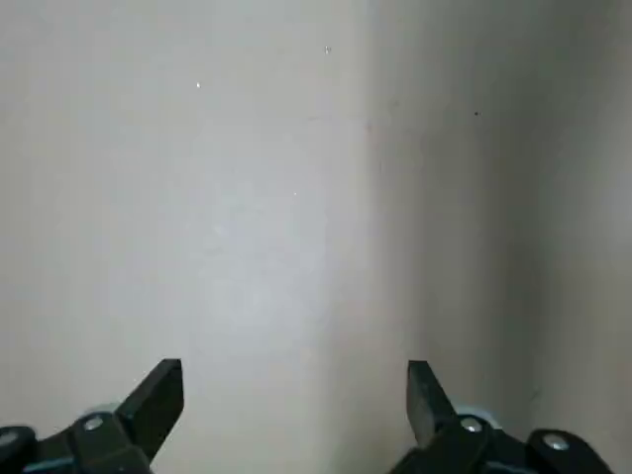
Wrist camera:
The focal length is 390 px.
Q1. Has point (330, 351) got more than 40 in of space between it and the camera? Yes or no?
A1. No.

Q2. Compute the norm of the vector from point (436, 241) to point (616, 109).
A2. 10.0 in.

Q3. Roughly how far is point (330, 351) from point (234, 216) in the actual scene?
A3. 8.9 in.

Q4. Give me the depth of point (262, 94).
A4. 18.3 in.

Q5. Q: distance between point (262, 94) and point (19, 202)?
A5. 14.1 in.

Q6. Find the depth of point (510, 117).
A6. 17.8 in.

Q7. Which one's nearer, point (19, 202) or point (616, 109)?
A7. Point (616, 109).

